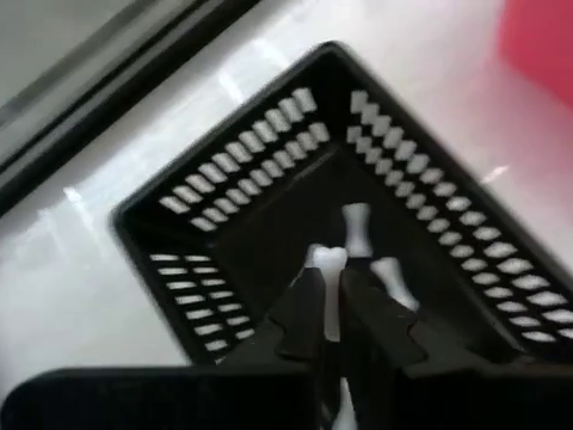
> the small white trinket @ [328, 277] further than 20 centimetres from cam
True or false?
false
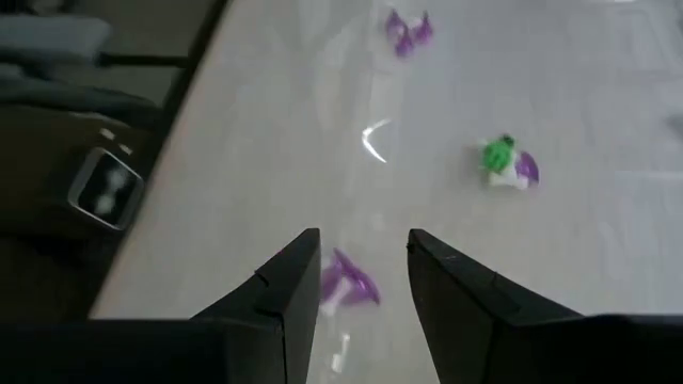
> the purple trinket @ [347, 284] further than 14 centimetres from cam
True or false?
true
